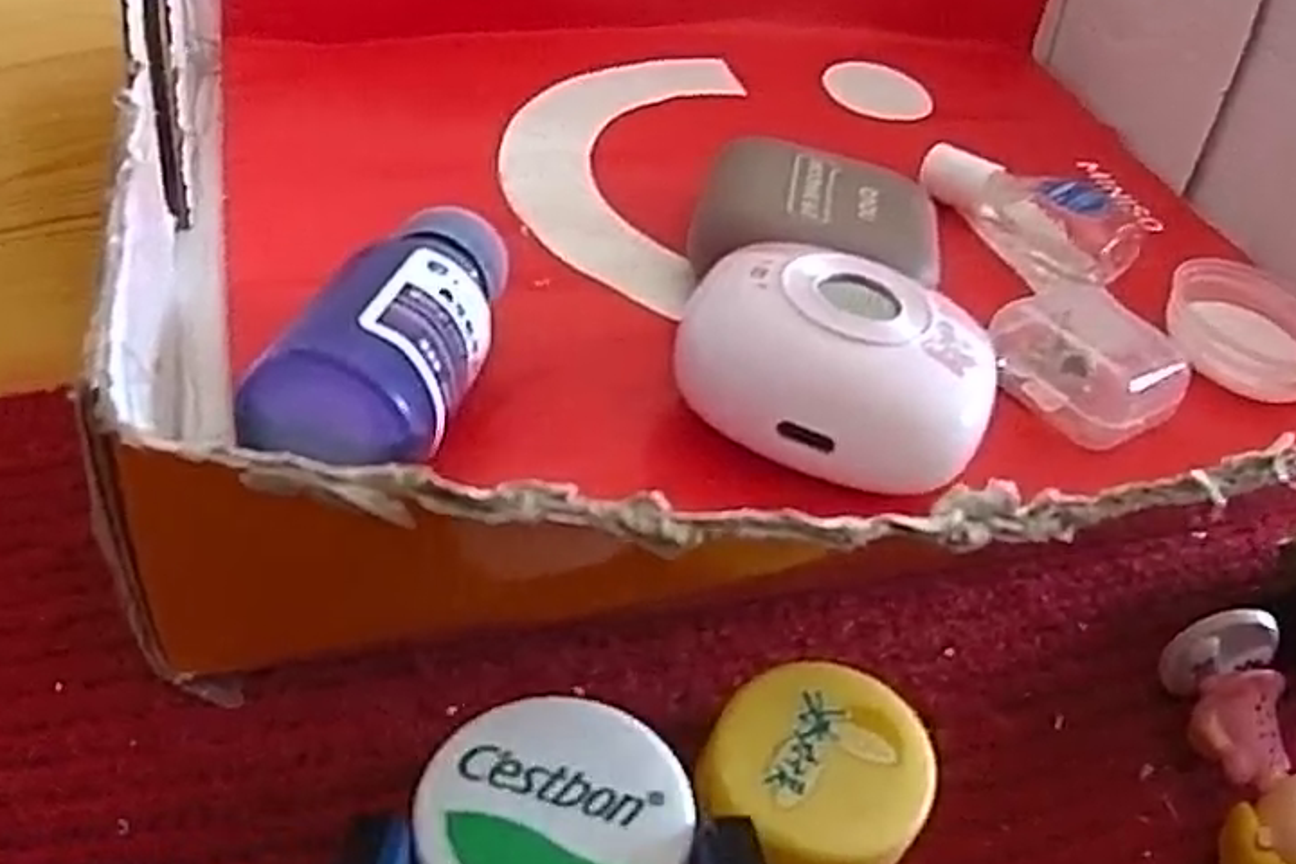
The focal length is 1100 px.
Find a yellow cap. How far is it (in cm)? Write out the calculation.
Position in the image: (821, 782)
Endpoints: (744, 684), (899, 862)
Apparent size = √((899 − 744)² + (862 − 684)²) = 236 px
True size ≈ 3.0 cm
Depth = focal length × true size ÷ apparent size = 1100 × 3.0 ÷ 236 = 14.0 cm
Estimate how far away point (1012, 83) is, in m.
0.302
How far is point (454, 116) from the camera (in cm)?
25.0
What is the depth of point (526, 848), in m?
0.118
